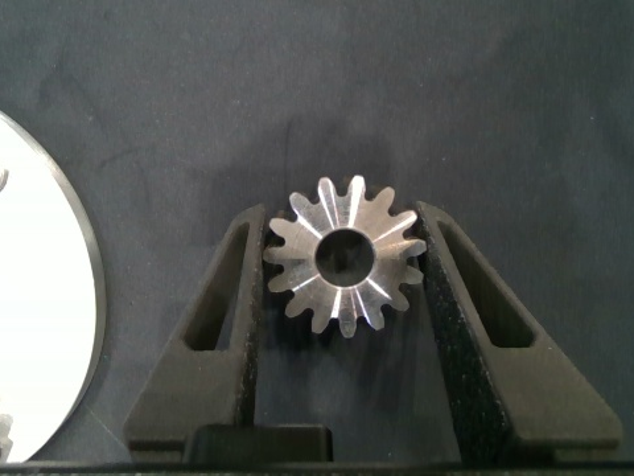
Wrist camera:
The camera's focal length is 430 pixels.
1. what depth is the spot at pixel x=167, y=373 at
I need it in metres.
0.071 metres from the camera.
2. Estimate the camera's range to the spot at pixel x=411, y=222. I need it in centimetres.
Looks like 11.5 centimetres.
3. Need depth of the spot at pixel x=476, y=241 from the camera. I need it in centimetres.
Close to 13.6 centimetres.
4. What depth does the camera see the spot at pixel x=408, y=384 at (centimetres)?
It's 14.2 centimetres away.
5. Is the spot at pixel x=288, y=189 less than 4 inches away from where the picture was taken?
No.
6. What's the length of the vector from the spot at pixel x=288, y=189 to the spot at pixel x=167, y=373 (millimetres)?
That's roughly 73 millimetres.
